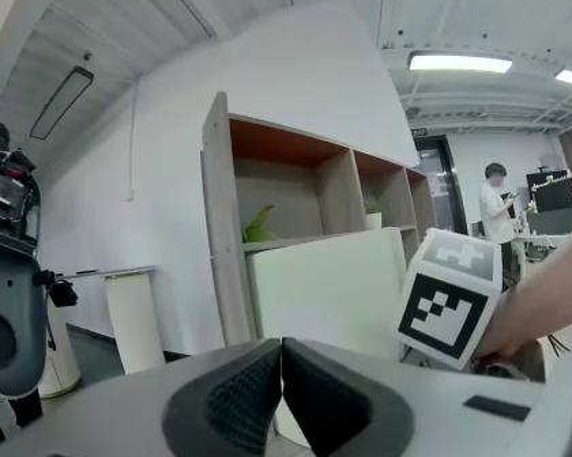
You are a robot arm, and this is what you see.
**Question:** Please report the distance between the lens and the spot at x=161, y=154.
**Answer:** about 1.33 m

**Question:** The spot at x=461, y=207 and the spot at x=181, y=290: which one is nearer to the camera?
**Answer:** the spot at x=181, y=290

**Question:** How far away does the spot at x=157, y=150 sit from the point where this was shot?
**Answer:** about 1.35 m

**Question:** Tell me the distance from the viewpoint to the spot at x=294, y=203.
**Answer:** about 0.53 m

**Question:** Could you work out the distance between the spot at x=181, y=290 and the spot at x=264, y=94?
**Answer:** about 1.35 m

